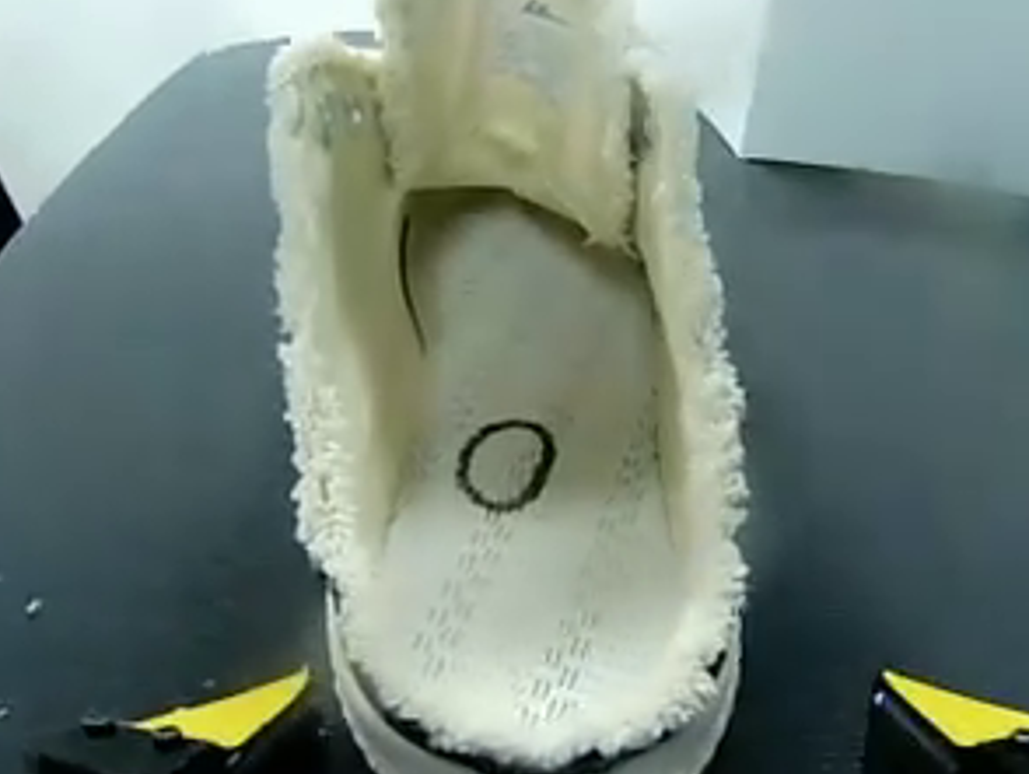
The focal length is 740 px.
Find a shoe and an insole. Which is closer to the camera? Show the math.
Shoe: pixel (502, 295), depth: about 22.5 cm
Insole: pixel (533, 586), depth: about 14.6 cm
Depths: 14.6 < 22.5
Closer to the camera: insole
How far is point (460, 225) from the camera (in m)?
0.24
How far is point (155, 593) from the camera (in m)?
0.15
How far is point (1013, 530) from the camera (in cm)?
18.7
